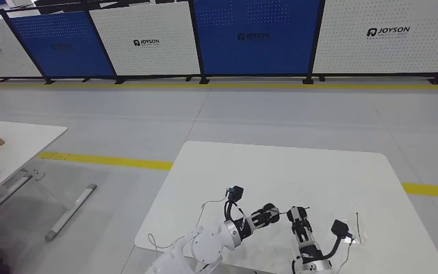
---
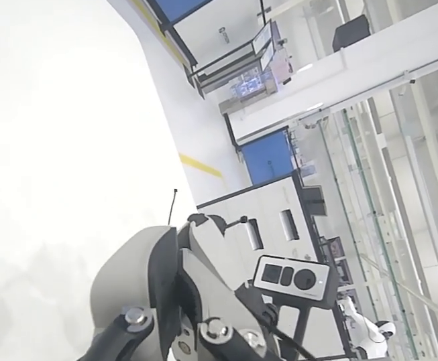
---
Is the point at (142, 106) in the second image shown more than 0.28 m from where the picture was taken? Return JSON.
{"value": true}
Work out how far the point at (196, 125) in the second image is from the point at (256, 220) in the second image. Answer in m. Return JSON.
{"value_m": 2.05}
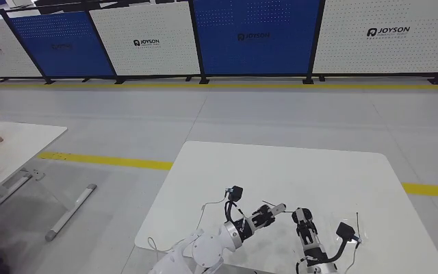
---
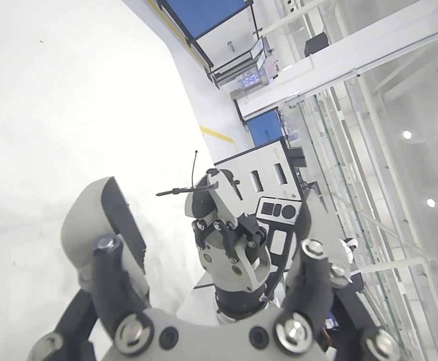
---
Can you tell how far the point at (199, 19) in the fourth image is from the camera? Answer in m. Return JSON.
{"value_m": 2.34}
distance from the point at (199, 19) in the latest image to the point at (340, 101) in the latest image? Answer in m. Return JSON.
{"value_m": 3.42}
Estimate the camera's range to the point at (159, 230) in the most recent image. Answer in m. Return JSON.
{"value_m": 0.31}
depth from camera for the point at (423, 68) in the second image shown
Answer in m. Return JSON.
{"value_m": 3.35}
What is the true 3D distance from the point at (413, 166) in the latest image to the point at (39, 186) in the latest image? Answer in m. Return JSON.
{"value_m": 4.78}
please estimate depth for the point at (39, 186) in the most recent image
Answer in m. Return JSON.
{"value_m": 0.18}
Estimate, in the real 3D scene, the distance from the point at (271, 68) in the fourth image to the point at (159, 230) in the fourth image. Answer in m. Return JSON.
{"value_m": 4.39}
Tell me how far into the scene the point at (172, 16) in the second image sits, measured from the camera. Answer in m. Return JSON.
{"value_m": 2.74}
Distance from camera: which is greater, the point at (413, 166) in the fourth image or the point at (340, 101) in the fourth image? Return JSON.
{"value": "point at (340, 101) in the fourth image"}
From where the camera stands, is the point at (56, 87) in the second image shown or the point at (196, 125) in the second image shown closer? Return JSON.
{"value": "point at (56, 87) in the second image shown"}
